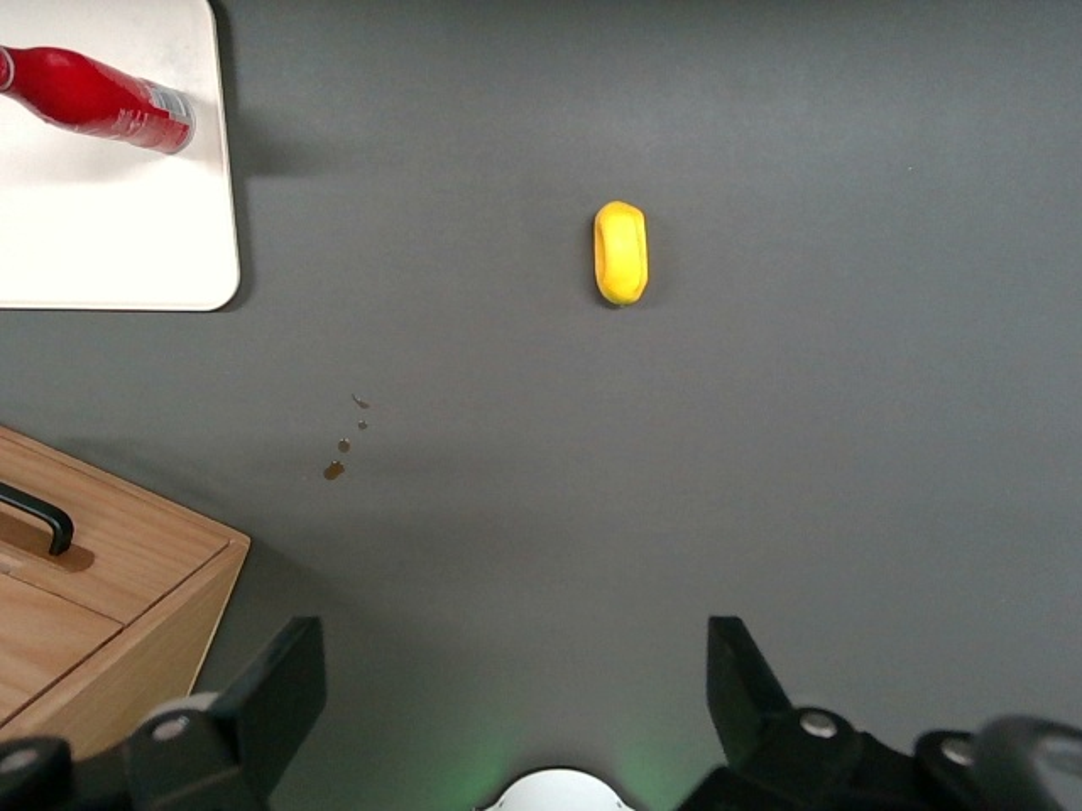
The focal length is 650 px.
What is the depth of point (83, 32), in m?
0.534
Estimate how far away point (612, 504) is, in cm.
62.4
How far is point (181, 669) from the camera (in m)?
0.600
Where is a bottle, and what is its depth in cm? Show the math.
Location: (80, 93)
Opposite edges: (80, 133), (106, 65)
Size in the image = sqrt((106 - 80)^2 + (133 - 65)^2) = 73 px
Physical size ≈ 5.2 cm
Depth = focal length * physical size / size in the image = 650 * 5.2 / 73 = 46.3 cm
